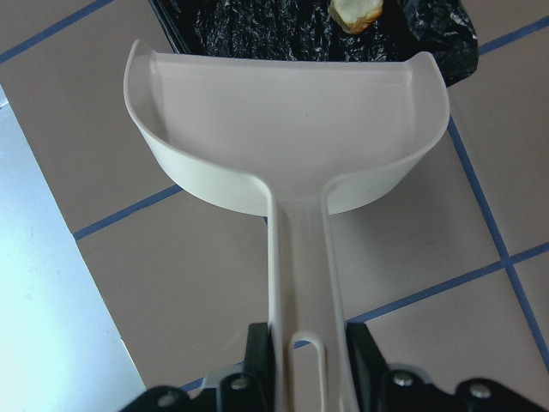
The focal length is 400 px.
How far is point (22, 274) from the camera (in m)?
1.334
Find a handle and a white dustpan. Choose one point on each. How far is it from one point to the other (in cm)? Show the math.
Handle: pixel (305, 312), depth ≈ 15.6 cm
White dustpan: pixel (290, 142), depth ≈ 25.5 cm
Offset across the image ≈ 8.3 cm
Depth offset = 25.5 - 15.6 = 9.9 cm
Distance = √(offset across the image² + depth offset²) = √(8.3² + 9.9²) = 12.9 cm
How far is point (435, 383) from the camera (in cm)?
48.6
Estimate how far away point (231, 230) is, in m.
0.488
